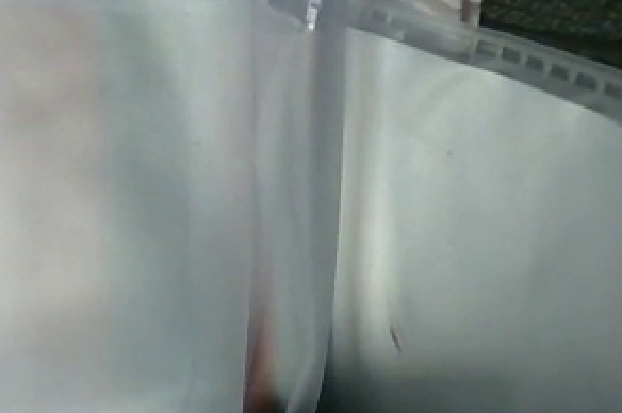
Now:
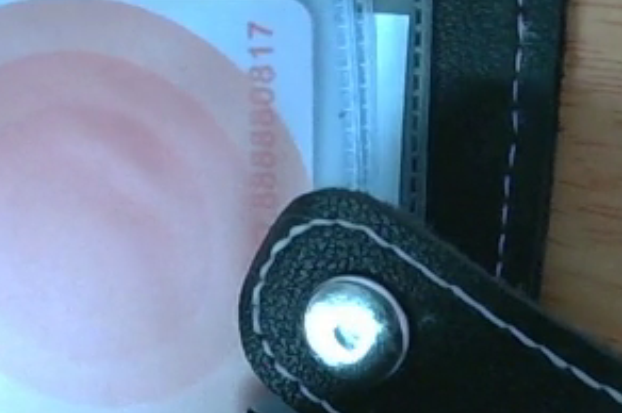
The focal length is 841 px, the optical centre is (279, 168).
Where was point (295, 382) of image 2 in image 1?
moved
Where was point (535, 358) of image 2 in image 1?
moved
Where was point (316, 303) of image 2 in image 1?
out of view
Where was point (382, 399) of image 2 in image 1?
moved
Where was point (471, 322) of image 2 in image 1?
moved
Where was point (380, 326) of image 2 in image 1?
out of view
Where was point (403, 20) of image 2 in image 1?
out of view
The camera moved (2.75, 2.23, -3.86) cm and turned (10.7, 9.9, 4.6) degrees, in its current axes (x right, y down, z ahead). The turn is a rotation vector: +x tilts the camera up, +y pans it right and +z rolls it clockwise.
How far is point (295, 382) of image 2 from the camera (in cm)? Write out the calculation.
Match in image 1: it moved, so can't triangulate
Depth ≈ 7.8 cm
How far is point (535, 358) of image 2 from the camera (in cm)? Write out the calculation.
Match in image 1: it moved, so can't triangulate
Depth ≈ 6.9 cm
